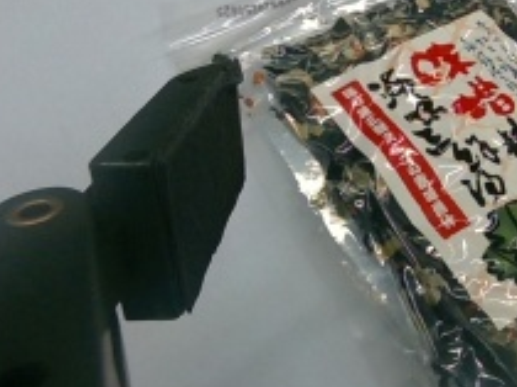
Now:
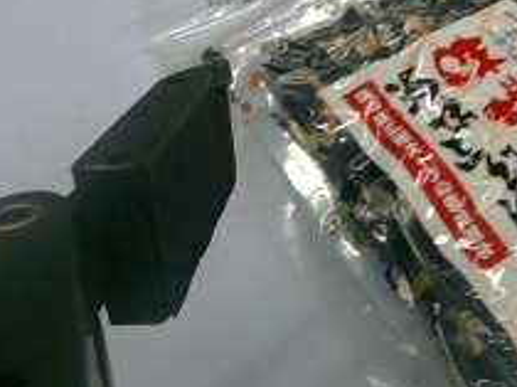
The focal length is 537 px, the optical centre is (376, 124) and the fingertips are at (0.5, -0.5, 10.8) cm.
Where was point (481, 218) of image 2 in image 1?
[446, 194]
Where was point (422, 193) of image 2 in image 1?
[396, 173]
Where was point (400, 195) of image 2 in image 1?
[377, 175]
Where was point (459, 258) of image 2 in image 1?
[426, 227]
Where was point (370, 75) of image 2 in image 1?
[356, 75]
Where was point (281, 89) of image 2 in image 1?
[279, 88]
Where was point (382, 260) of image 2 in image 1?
[361, 227]
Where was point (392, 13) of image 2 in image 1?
[376, 23]
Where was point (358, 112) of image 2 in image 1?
[344, 106]
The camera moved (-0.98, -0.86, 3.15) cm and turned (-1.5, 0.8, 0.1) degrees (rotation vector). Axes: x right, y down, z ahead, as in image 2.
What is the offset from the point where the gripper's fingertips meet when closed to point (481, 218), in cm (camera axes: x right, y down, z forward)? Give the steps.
In image 1: (446, 194)
Lens distortion: small
With the camera's turn undone = (446, 194) rotated by (1.5, -0.8, -0.1) degrees = (438, 180)
Disparity in x = 438 − 481 = -43 px
Pixels from centre = 438 − 376 = 62 px
Depth = (focal length × move right − pixels from centre × move ahead) / disparity = (537 × (-0.98) − 62 × 3.15) / (-43) = (-526.26 − 195.3) / (-43) = -721.56 / (-43) = 16.8 cm
Right of the camera = (x − centre x) × depth / focal length = (481 − 376) × 16.8 / 537 = 3.3 cm
Down from the camera = (y − centre y) × depth / focal length = (218 − 124) × 16.8 / 537 = 2.9 cm
From the fingertips = (right, down, depth) − fingertips = (3.3, 2.9, 16.8) − (0.5, -0.5, 10.8) = (2.8, 3.4, 6.0) cm
Is that point where the fingertips would close? no
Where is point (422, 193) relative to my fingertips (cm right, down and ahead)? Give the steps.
In image 1: (396, 173)
Lens distortion: small
With the camera's turn undone = (396, 173) rotated by (1.5, -0.8, -0.1) degrees = (389, 159)
Disparity in y = 159 − 193 = -34 px
Pixels from centre = 159 − 124 = 35 px
Depth = (focal length × move down − pixels from centre × move ahead) / disparity = (537 × (-0.86) − 35 × 3.15) / (-34) = (-461.82 − 110.25) / (-34) = -572.07 / (-34) = 16.8 cm
Right of the camera = (x − centre x) × depth / focal length = (422 − 376) × 16.8 / 537 = 1.4 cm
Down from the camera = (y − centre y) × depth / focal length = (193 − 124) × 16.8 / 537 = 2.2 cm
From the fingertips = (right, down, depth) − fingertips = (1.4, 2.2, 16.8) − (0.5, -0.5, 10.8) = (0.9, 2.7, 6.0) cm
Is that point where the fingertips would close? no
